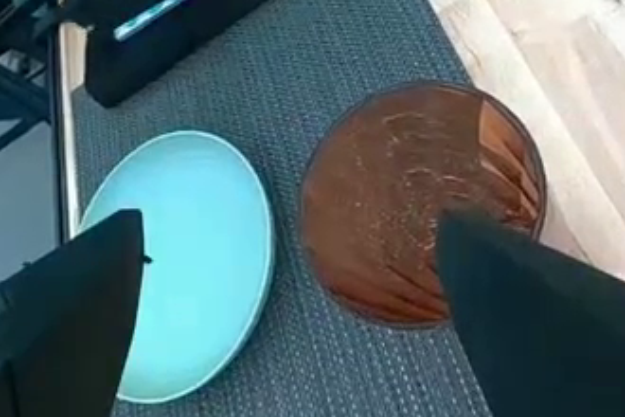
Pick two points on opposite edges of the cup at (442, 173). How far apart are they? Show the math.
Real size: about 8.7 cm
Edge pixels: (323, 284), (509, 112)
Size in the image = sqrt((509 - 323)^2 + (284 - 112)^2) = 253 px
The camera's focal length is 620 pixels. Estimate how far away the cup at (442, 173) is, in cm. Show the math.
Depth = focal length * real size / size in the image = 620 * 8.7 / 253 = 21.3 cm
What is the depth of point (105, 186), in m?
0.52
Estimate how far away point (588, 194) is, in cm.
32.5
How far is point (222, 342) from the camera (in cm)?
41.4
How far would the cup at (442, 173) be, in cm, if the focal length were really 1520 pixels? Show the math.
Depth = focal length * real size / size in the image = 1520 * 8.7 / 253 = 52.3 cm
